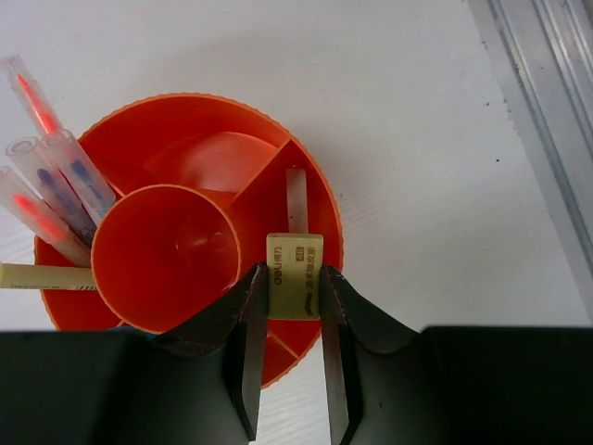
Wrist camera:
Does the spot at pixel (235, 145) appear closer to the camera than the spot at pixel (72, 107) in this picture?
A) No B) Yes
B)
Need to know the nearer one: the spot at pixel (167, 228) or the spot at pixel (110, 45).
A) the spot at pixel (110, 45) B) the spot at pixel (167, 228)
B)
How far from the camera would you say the spot at pixel (464, 209) is?
A) 25.7 cm B) 12.2 cm C) 5.8 cm
A)
If I'm looking through this camera, how far away is the spot at pixel (369, 182)?
A) 25.9 cm B) 51.7 cm
A)
How far is the spot at pixel (443, 247) from me, looking through this camera?
A) 25.8 cm B) 39.3 cm
A)
